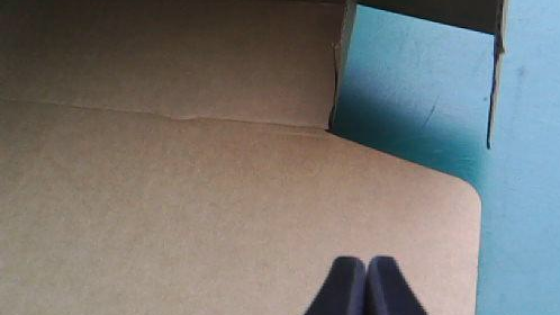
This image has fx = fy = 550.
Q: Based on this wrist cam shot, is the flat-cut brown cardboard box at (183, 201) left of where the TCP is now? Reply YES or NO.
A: YES
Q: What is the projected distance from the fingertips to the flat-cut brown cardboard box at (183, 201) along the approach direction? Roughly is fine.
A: approximately 20 cm
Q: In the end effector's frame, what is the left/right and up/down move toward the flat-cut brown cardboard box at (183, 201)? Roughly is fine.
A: 11 cm to the left, then 7 cm down
